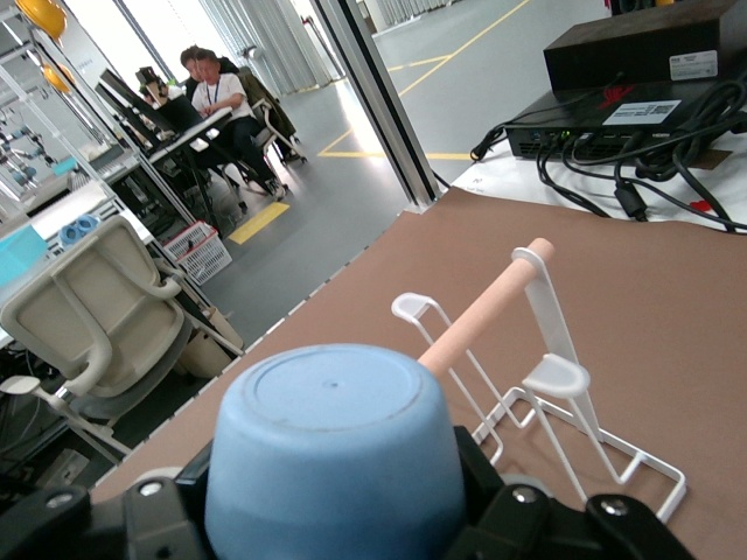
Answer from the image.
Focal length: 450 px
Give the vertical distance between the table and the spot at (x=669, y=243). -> 0.0 centimetres
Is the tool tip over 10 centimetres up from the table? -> yes
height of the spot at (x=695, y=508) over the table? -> 0.0 centimetres
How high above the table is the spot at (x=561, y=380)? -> 15.4 centimetres
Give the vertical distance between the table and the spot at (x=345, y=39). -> 26.0 centimetres
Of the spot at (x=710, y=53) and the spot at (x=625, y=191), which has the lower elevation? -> the spot at (x=625, y=191)
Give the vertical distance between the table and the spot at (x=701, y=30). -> 10.2 centimetres
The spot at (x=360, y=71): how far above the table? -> 21.9 centimetres
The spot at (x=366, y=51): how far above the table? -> 23.7 centimetres
